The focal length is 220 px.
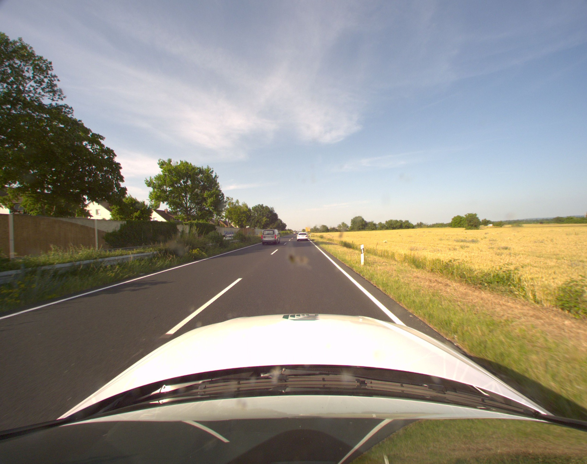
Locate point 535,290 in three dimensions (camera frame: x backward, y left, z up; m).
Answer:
(-6.51, -7.06, -1.74)

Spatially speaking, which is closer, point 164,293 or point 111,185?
point 164,293

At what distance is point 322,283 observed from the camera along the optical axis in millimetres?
6334

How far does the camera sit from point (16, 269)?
18.2ft

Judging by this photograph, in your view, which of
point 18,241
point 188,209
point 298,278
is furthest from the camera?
point 188,209

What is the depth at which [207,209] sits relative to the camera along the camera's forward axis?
170 feet

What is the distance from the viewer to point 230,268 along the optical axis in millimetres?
9505

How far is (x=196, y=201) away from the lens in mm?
57324

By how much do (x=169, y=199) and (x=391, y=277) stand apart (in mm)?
51430

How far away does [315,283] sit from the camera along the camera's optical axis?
6.47 metres

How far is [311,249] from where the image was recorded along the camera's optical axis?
18454mm

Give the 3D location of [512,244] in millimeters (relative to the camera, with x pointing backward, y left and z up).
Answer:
(-19699, -19291, -1250)

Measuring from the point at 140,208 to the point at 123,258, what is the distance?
27334 mm

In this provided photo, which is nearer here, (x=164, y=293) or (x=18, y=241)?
(x=164, y=293)

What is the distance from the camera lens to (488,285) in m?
7.79

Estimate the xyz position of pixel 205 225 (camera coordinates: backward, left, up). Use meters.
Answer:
(-44.25, 18.60, 0.92)

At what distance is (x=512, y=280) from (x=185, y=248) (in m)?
15.1

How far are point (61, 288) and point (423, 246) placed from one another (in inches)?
956

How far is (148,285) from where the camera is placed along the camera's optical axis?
258 inches

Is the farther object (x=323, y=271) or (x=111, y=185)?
(x=111, y=185)

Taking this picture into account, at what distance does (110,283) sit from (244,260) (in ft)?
18.8

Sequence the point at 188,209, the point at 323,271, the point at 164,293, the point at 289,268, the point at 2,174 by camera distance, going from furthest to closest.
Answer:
the point at 188,209 > the point at 2,174 > the point at 289,268 > the point at 323,271 > the point at 164,293

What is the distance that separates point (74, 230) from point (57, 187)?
18.5ft
